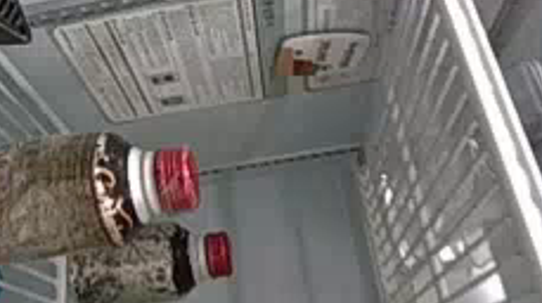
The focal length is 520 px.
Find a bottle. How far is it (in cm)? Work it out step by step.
Location: (143, 273)
Endpoints: (69, 278), (230, 251)
Size in the image = √((230 − 69)² + (278 − 251)²) = 163 px
Physical size ≈ 12.8 cm
Depth = focal length × physical size / size in the image = 520 × 12.8 / 163 = 40.8 cm
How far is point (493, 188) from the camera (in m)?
0.24
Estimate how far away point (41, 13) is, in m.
0.34
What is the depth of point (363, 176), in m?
0.56
